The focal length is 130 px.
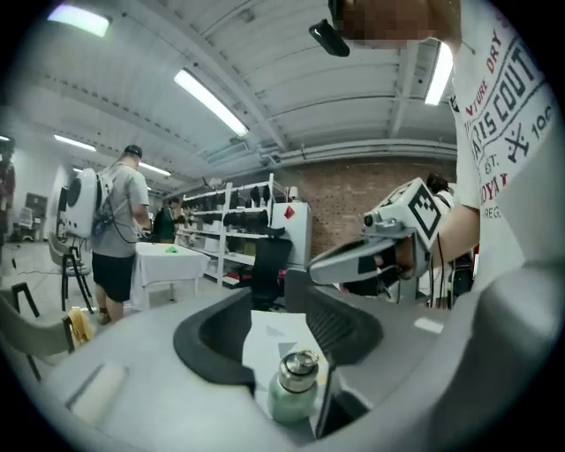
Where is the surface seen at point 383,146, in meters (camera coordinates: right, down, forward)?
(1.748, -1.280, 1.678)

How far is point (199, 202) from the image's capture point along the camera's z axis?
2.874 meters

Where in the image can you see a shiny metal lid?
[299, 365]

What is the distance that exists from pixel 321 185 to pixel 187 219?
10.688ft

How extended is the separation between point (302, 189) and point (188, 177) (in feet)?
13.798

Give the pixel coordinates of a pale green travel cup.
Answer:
[291, 402]

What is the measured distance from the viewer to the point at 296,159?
2.368 m

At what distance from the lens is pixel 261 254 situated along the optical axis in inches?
69.44

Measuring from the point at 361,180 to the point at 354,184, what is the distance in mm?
144

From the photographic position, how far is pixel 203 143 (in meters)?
2.495

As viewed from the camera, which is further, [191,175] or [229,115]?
[191,175]

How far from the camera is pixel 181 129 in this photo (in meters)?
1.962

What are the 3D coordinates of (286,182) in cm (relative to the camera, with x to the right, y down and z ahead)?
(17.2, -85.6, 270.9)

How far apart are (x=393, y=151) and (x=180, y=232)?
5.089 m

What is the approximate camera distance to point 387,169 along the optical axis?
187.1 cm

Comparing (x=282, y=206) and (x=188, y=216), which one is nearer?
(x=282, y=206)

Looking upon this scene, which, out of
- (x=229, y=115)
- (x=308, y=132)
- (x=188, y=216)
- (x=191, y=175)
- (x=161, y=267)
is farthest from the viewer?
(x=191, y=175)

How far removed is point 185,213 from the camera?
3.213 metres

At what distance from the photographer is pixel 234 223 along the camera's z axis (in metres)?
2.322
